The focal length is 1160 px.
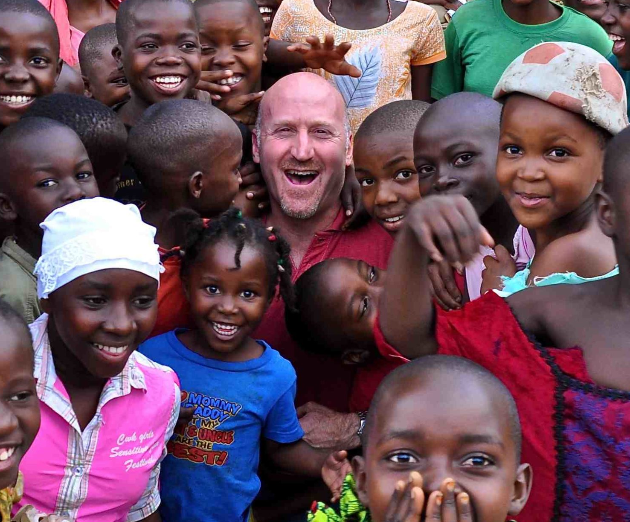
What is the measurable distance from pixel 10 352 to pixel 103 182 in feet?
4.45

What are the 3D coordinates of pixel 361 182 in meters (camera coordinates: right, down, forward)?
(0.14, -0.23, 3.47)

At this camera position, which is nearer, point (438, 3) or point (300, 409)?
point (300, 409)

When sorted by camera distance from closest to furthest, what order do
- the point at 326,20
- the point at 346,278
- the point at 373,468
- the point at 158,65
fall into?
1. the point at 373,468
2. the point at 346,278
3. the point at 158,65
4. the point at 326,20

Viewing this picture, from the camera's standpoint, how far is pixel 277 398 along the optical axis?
2919 millimetres

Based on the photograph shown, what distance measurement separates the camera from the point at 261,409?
288cm

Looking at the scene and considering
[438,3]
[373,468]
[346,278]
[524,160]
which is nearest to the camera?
[373,468]

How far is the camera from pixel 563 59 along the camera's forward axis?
2.47 m

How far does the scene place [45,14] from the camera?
3661 millimetres

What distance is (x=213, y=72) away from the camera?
4.09m

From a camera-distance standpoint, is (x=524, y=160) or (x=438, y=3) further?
(x=438, y=3)

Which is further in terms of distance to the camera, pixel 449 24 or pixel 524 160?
pixel 449 24

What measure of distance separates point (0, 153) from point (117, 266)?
2.35 feet

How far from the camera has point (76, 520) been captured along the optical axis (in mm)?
2515

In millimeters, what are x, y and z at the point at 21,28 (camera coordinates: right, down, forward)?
(-892, -704, 3572)

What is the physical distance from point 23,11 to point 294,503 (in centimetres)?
170

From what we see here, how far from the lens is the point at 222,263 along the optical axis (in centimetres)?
291

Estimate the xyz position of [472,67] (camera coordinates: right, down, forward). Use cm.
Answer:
(62, -77, 461)

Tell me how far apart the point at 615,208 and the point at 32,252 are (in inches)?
60.2

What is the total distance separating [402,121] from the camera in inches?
134

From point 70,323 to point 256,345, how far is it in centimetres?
64

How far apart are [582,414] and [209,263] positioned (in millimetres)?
1173

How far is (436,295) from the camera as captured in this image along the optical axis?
2.20m
